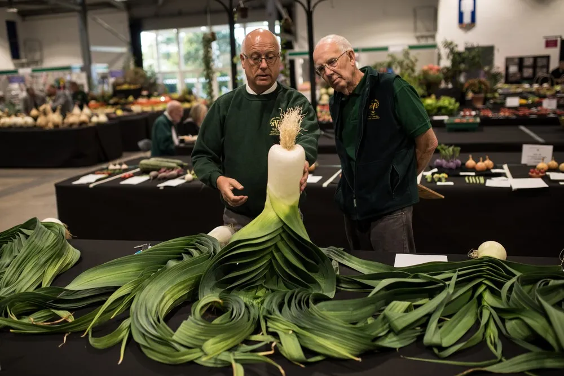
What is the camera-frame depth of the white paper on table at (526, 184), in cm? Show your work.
Edge pixels: (510, 186), (547, 184)
Real span across the view ≈ 22.4 cm
Apparent span = √((547 - 510)² + (186 - 184)²) = 37 px
Focal length ≈ 510 px
Depth = focal length · real span / apparent span = 510 · 22.4 / 37 = 308.8 cm
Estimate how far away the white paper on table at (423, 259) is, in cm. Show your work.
Edge pixels: (394, 260), (447, 260)
Real span across the view ≈ 18.6 cm
Apparent span = 447 - 394 = 53 px
Depth = focal length · real span / apparent span = 510 · 18.6 / 53 = 179.0 cm
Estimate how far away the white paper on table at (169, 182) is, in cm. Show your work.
Edge pixels: (157, 186), (185, 179)
Real span across the view ≈ 21.9 cm
Apparent span = √((185 - 157)² + (186 - 179)²) = 29 px
Depth = focal length · real span / apparent span = 510 · 21.9 / 29 = 385.1 cm
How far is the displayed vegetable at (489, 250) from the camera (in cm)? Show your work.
Edge pixels: (468, 253), (506, 255)
Real span across the view ≈ 13.2 cm
Apparent span = √((506 - 468)² + (255 - 253)²) = 38 px
Depth = focal length · real span / apparent span = 510 · 13.2 / 38 = 177.2 cm
